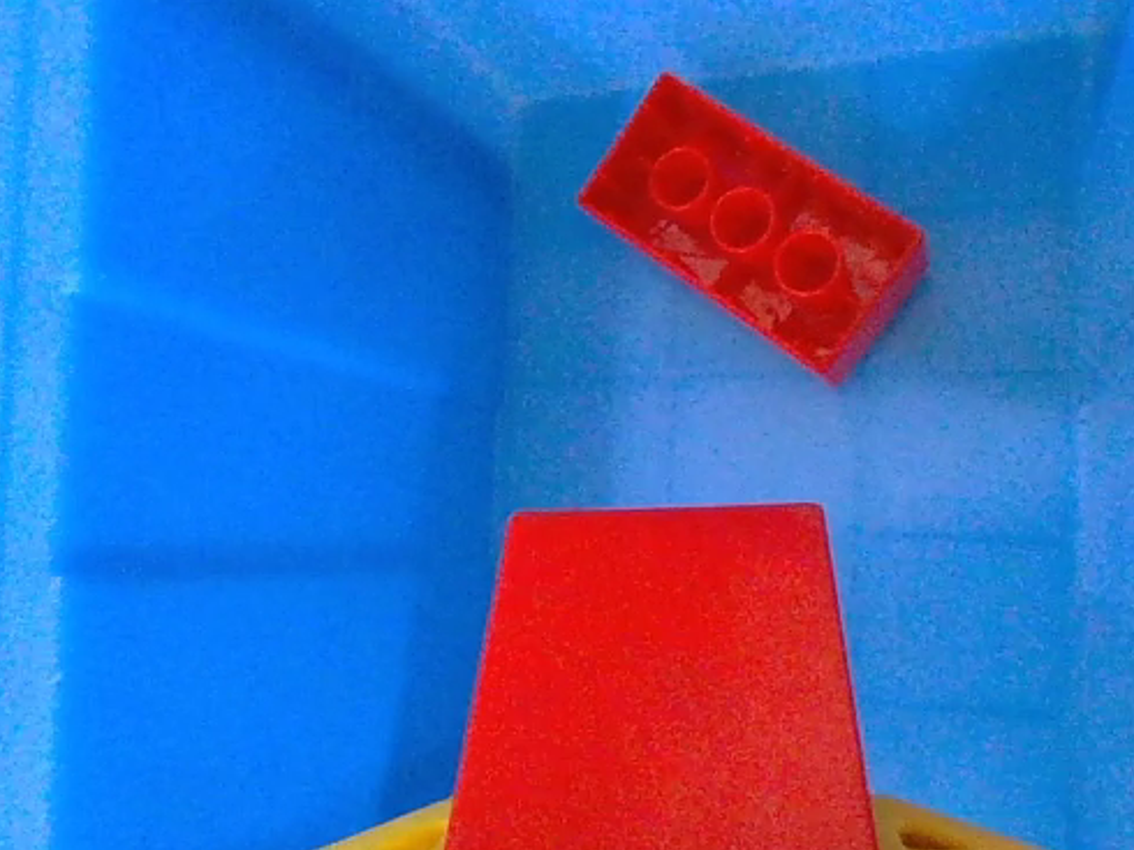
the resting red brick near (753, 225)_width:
3 cm.
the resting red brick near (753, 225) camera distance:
18 cm.
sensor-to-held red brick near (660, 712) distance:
7 cm.
